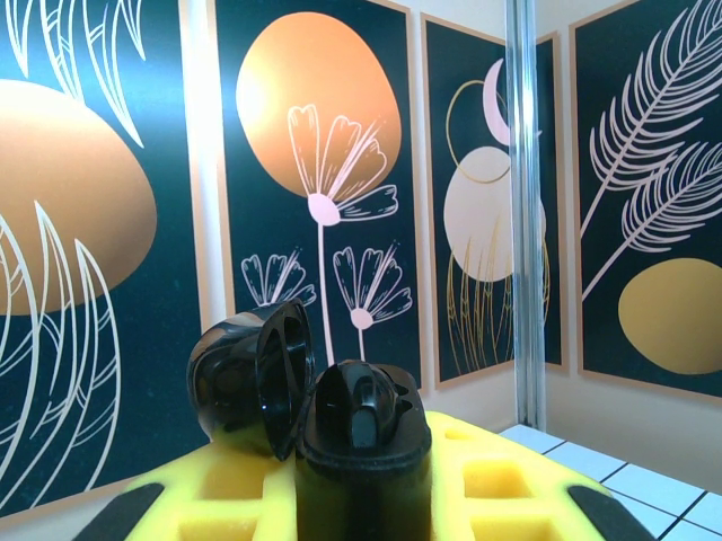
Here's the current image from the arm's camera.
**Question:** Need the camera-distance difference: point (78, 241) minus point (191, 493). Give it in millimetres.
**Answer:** Around 400 millimeters.

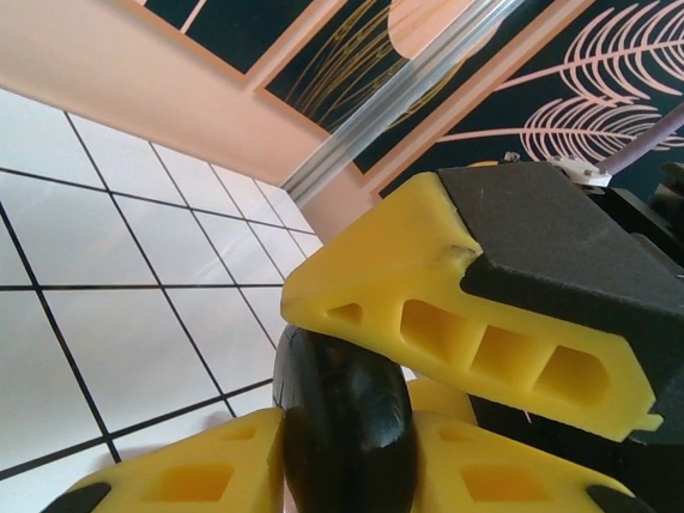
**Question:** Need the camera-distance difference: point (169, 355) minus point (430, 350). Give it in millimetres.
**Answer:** Around 245 millimeters.

